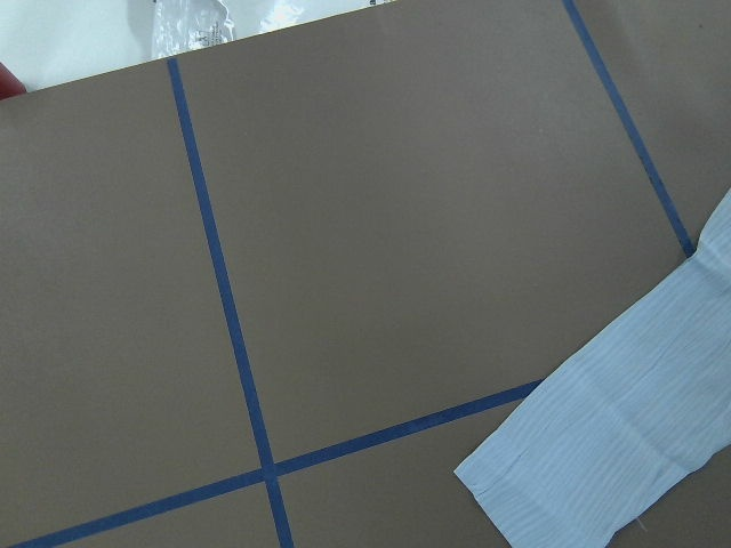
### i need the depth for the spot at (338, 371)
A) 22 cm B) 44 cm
B)

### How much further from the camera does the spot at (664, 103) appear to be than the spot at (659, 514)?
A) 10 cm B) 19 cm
A)

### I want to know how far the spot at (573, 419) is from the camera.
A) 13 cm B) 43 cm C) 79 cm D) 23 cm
B)

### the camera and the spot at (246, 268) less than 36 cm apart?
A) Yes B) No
B)

